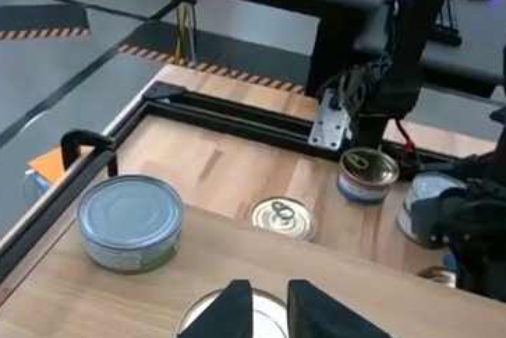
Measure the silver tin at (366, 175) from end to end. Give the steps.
Real size ≈ 8.6 cm
Opposite edges: (339, 175), (397, 175)
Size in the image = 397 − 339 = 58 px
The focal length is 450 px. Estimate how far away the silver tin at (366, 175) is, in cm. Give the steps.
Depth = focal length × real size ÷ size in the image = 450 × 8.6 ÷ 58 = 66.7 cm
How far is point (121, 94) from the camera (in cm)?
236.6
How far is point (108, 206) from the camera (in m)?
0.370
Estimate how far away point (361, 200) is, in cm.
66.1
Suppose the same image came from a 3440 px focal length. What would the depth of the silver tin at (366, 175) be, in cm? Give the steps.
Depth = focal length × real size ÷ size in the image = 3440 × 8.6 ÷ 58 = 510.1 cm
